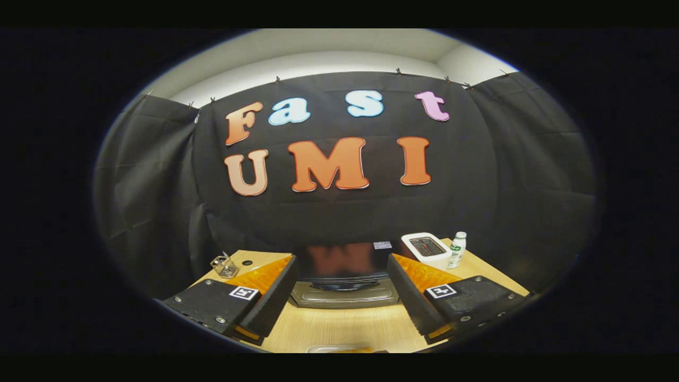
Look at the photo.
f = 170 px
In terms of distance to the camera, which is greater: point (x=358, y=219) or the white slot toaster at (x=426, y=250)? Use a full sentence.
Of point (x=358, y=219) and the white slot toaster at (x=426, y=250), the one farther from the camera is point (x=358, y=219).

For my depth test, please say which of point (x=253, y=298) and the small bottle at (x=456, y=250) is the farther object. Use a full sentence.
Of point (x=253, y=298) and the small bottle at (x=456, y=250), the camera is farther from the small bottle at (x=456, y=250).

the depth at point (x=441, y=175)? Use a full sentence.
Measured from the camera, point (x=441, y=175) is 80.9 cm away.

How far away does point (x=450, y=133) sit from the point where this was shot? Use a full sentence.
The camera is separated from point (x=450, y=133) by 76.0 cm.

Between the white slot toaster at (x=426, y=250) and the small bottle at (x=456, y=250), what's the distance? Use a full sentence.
A straight line from the white slot toaster at (x=426, y=250) to the small bottle at (x=456, y=250) would be 14.0 cm long.

